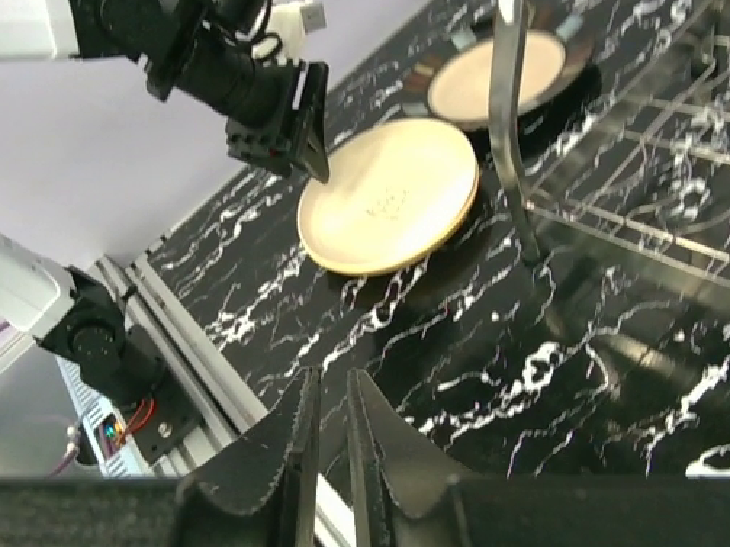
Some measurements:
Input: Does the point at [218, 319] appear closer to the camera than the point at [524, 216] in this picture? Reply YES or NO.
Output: NO.
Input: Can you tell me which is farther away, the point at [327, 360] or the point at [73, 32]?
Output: point at [327, 360]
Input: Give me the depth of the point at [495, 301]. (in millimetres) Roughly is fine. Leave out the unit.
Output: 495
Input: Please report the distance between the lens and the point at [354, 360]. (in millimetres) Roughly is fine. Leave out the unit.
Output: 518
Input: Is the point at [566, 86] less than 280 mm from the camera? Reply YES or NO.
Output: NO.
